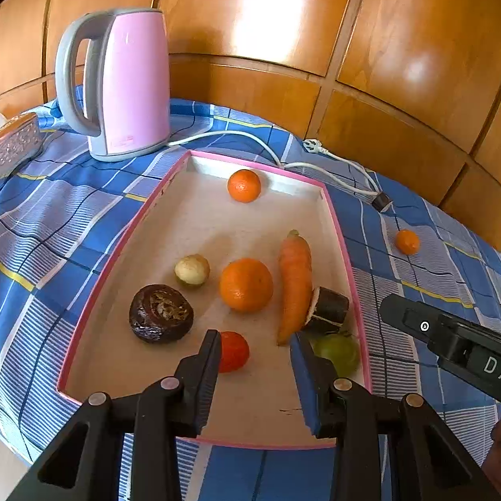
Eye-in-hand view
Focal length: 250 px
- In a depth map where nearer surfaces are rendered brighter, which of the red tomato seen at (234, 351) or the pink kettle seen at (121, 82) would appear darker?
= the pink kettle
- If your eyes travel up the frame, which of the dark brown fruit seen at (161, 313) or the pink kettle seen at (121, 82) is the final one they meet?
= the pink kettle
- If every pixel's x is replaced by image width minus x, does the pink kettle seen at (121, 82) then sit to the left or right of the carrot seen at (296, 278)?
= right
- Would denying that the green fruit seen at (339, 351) is to the left of the pink kettle seen at (121, 82) be a mistake?
= no
- Reading the picture upward from its lower edge, which comes last, the pink kettle seen at (121, 82) or the pale round fruit seen at (192, 270)?
= the pink kettle
